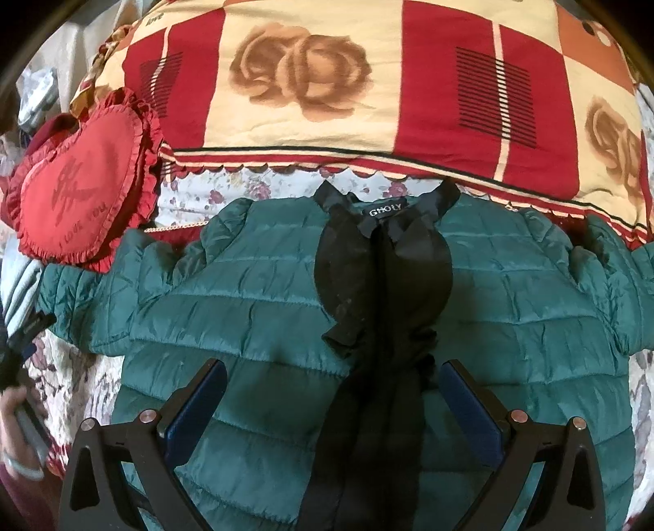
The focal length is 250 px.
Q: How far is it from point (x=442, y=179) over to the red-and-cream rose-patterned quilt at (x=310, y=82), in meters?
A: 0.208 m or so.
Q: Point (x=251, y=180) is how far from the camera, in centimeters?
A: About 31.1 cm.
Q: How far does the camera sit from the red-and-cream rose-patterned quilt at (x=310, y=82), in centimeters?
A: That's 24.0 cm.
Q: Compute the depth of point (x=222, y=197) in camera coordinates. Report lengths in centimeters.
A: About 33.1 cm.
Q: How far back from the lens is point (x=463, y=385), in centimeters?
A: About 8.2 cm from the camera.
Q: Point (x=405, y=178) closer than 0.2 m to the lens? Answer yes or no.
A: no
